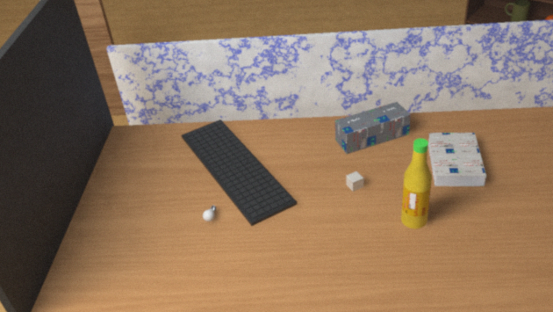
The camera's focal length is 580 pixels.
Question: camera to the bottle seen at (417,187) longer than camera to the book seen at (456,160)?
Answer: No

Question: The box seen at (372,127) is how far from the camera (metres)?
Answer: 1.57

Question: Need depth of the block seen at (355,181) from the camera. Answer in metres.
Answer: 1.46

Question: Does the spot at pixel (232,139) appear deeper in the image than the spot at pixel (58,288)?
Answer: Yes

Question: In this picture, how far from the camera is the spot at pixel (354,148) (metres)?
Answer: 1.58

